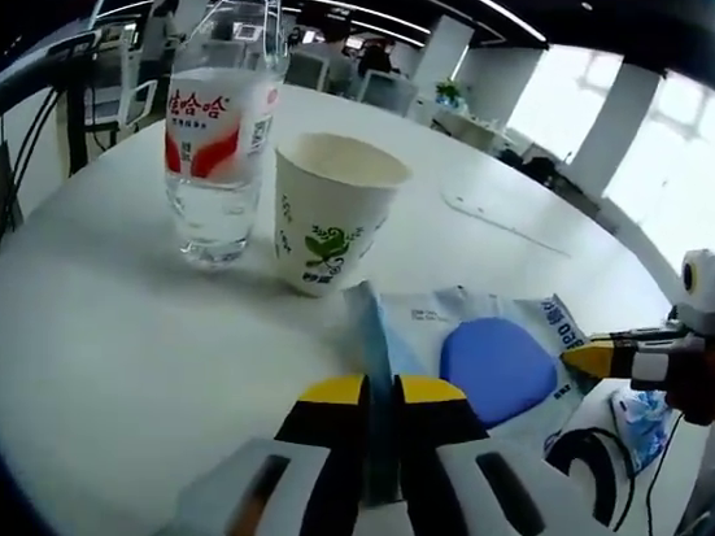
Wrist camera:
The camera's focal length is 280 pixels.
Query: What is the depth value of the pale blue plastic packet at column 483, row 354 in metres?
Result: 0.148
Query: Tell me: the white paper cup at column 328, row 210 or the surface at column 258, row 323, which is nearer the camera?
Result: white paper cup at column 328, row 210
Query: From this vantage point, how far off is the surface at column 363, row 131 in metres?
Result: 0.491
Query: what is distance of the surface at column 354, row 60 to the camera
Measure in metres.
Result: 1.637
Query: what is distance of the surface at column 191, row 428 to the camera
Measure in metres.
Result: 0.090
